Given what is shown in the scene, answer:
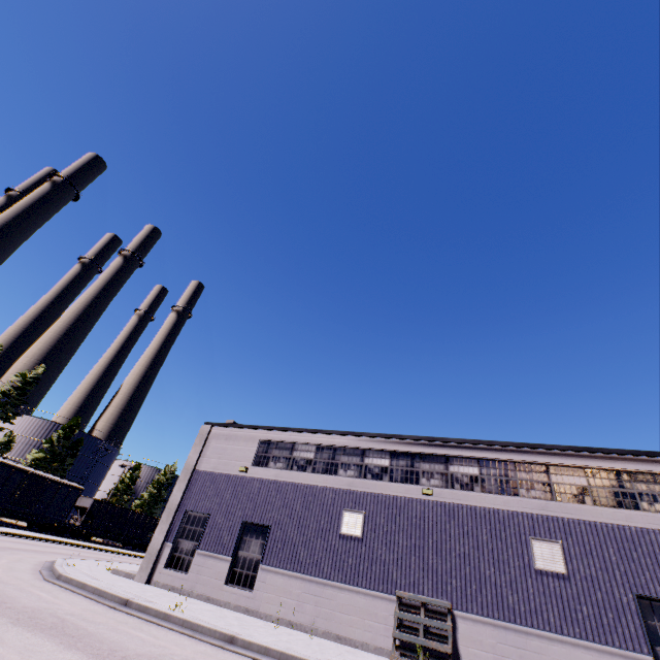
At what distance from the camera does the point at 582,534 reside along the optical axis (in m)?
11.9

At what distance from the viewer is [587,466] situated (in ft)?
43.3

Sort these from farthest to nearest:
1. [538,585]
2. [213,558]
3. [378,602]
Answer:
[213,558], [378,602], [538,585]

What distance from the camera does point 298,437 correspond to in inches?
701

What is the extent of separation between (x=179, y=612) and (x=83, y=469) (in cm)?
5724

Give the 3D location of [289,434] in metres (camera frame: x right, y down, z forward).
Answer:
(-2.24, 5.74, 18.11)

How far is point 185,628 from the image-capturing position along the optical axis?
984 cm

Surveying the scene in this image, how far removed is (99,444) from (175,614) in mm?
58647

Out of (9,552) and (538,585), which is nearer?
(538,585)

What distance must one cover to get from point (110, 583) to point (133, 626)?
5.81 m

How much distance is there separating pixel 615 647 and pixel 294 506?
11.8 metres

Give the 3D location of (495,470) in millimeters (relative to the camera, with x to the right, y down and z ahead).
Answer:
(7104, 6042, 14164)

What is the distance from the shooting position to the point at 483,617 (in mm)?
11383

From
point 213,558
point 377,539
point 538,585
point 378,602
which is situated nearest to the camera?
point 538,585

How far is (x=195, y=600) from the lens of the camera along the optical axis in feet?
46.1

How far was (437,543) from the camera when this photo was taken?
1305 centimetres

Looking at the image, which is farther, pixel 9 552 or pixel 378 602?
pixel 9 552

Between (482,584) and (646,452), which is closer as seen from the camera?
(482,584)

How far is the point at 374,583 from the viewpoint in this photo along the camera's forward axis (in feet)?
42.3

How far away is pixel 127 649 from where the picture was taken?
7172 mm

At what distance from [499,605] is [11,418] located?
53902 mm

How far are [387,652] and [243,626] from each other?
5104 millimetres

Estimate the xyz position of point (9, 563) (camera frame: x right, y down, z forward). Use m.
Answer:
(-13.80, 10.07, 14.23)
